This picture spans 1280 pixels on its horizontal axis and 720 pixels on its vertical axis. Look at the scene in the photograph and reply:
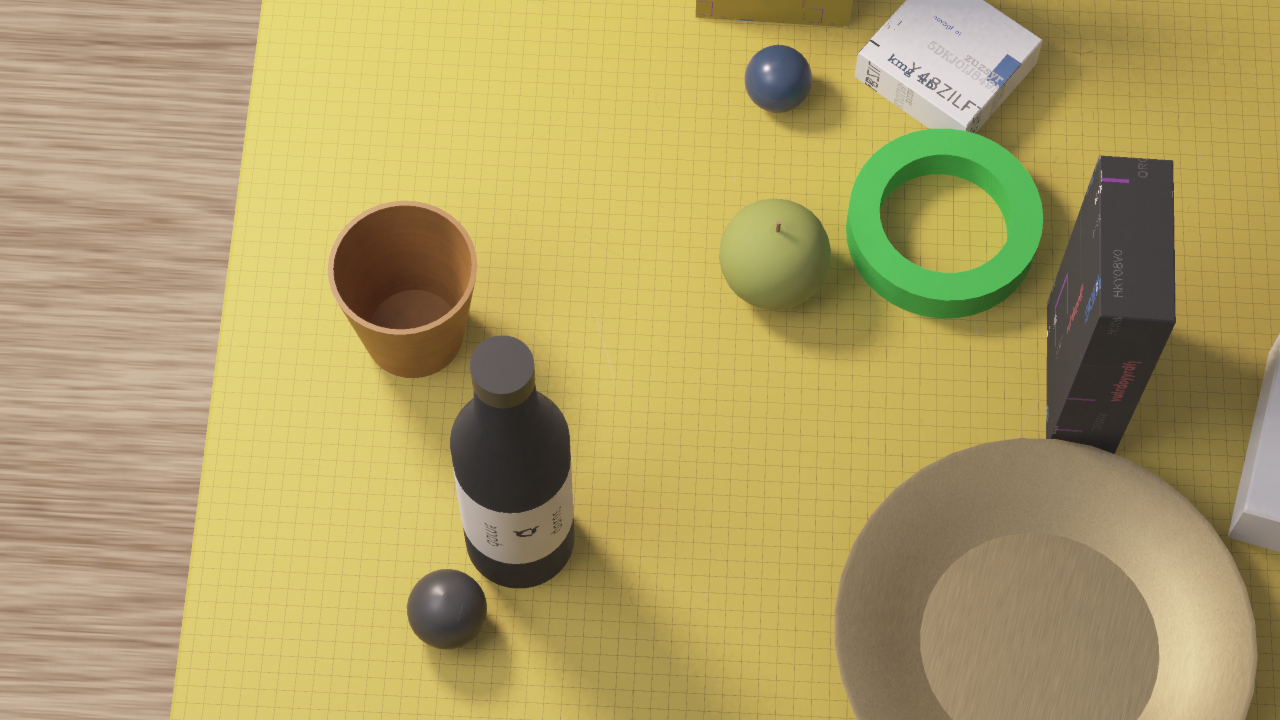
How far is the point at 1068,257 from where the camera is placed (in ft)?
4.550

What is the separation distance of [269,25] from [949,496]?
49.8 cm

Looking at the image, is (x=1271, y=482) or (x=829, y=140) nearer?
(x=1271, y=482)

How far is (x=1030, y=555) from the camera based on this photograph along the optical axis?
54.88 inches

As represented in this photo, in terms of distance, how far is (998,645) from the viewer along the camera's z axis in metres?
1.373

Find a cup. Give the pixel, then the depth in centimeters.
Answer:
[405,284], 145.2 centimeters

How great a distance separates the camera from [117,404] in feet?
7.226

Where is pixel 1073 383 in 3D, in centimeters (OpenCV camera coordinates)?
(22.7, 1.2, 133.8)

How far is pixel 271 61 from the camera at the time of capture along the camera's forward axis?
1.523m

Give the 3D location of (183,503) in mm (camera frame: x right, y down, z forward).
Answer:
(-387, 122, 2165)

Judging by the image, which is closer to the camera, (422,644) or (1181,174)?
(422,644)

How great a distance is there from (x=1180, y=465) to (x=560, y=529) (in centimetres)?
35.3

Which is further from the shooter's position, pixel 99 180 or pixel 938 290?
pixel 99 180

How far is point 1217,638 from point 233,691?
1.724 ft

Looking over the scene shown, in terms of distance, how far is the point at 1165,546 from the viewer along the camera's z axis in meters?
1.386

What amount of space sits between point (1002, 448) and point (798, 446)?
0.113 metres

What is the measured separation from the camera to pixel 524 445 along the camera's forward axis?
1.238 m

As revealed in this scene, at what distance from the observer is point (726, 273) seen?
4.693 feet
